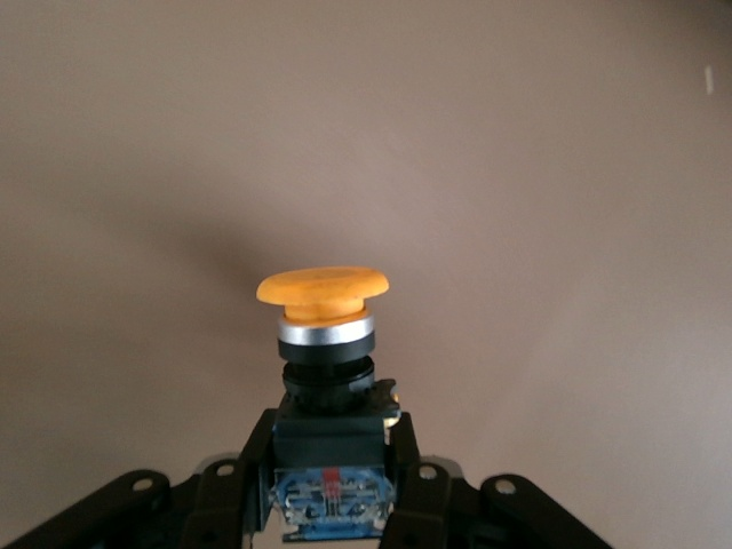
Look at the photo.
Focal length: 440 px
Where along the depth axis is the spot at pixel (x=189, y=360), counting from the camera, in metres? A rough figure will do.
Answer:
0.34 metres
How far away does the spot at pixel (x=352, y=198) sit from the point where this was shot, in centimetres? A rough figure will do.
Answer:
34 centimetres
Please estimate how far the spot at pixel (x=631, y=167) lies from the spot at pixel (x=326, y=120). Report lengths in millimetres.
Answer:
252 millimetres
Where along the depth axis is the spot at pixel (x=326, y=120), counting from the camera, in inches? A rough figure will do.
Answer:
13 inches
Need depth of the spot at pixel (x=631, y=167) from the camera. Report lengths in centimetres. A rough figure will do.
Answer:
36 centimetres
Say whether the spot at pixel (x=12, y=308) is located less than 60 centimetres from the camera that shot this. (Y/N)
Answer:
Y
